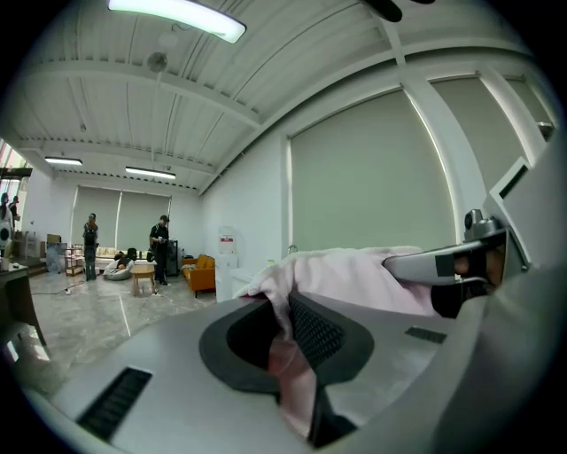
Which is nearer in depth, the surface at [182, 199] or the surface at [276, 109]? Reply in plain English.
I'd say the surface at [276, 109].
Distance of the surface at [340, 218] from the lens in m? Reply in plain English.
It's 1.22 m away.
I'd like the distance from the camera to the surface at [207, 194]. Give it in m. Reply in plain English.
That's 4.02 m.
